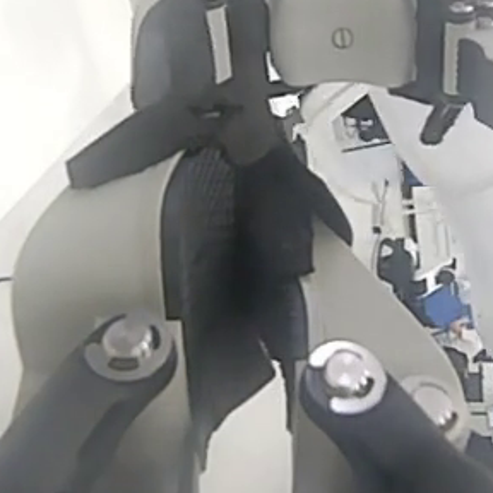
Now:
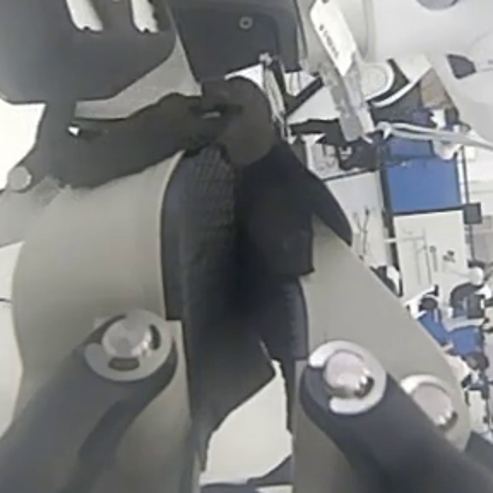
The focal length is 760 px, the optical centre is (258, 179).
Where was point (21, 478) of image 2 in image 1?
on the gripper
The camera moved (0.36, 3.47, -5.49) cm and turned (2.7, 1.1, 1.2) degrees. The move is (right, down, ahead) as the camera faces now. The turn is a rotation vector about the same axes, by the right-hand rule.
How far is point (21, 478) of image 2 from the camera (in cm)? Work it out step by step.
Same point in image 1: it moves with the camera, so can't triangulate
Depth by eye ≈ 8.0 cm
